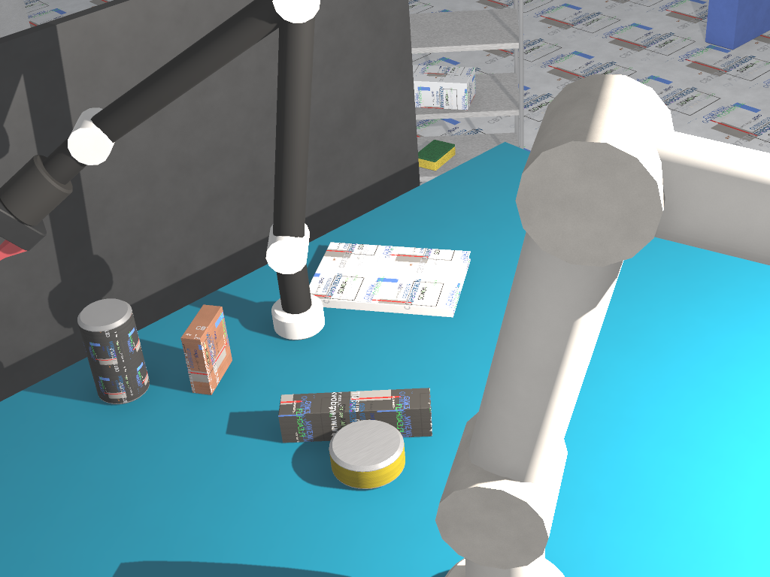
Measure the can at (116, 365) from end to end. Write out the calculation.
Physical size ≈ 13.3 cm
Endpoints: (100, 300), (126, 402)
Size in the image = √((126 - 100)² + (402 - 300)²) = 105 px
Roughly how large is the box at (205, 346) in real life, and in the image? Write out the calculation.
Physical size ≈ 10.2 cm
Endpoints: (199, 310), (214, 389)
Size in the image = √((214 - 199)² + (389 - 310)²) = 80 px
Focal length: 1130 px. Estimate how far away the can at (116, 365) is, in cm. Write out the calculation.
Distance = focal length × physical size / size in the image = 1130 × 13.3 / 105 = 143.1 cm
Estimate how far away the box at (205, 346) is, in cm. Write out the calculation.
Distance = focal length × physical size / size in the image = 1130 × 10.2 / 80 = 144.1 cm
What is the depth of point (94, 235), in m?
1.721
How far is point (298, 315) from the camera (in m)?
1.485
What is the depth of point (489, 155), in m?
1.885
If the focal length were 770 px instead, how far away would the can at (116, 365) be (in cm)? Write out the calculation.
Distance = focal length × physical size / size in the image = 770 × 13.3 / 105 = 97.5 cm
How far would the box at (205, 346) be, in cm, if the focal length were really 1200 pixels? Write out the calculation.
Distance = focal length × physical size / size in the image = 1200 × 10.2 / 80 = 153.0 cm
